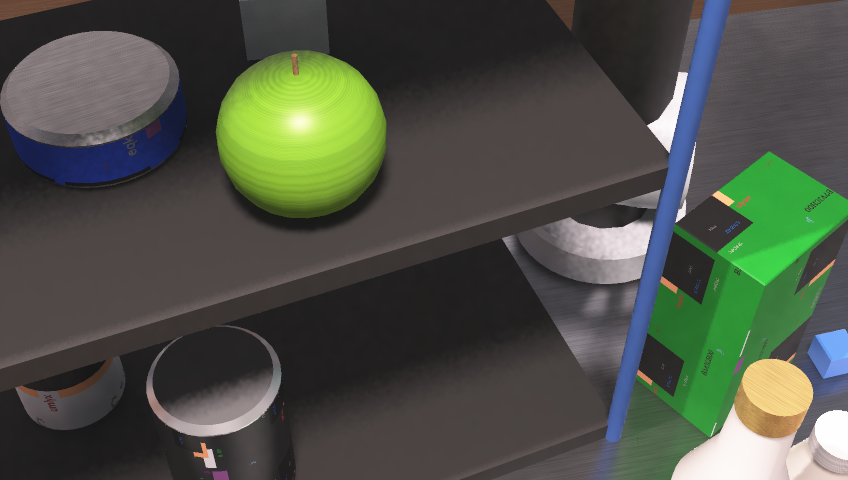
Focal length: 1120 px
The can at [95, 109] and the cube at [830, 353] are 19.9in apart.
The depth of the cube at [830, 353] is 29.7in.
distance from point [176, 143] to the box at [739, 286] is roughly 12.6in
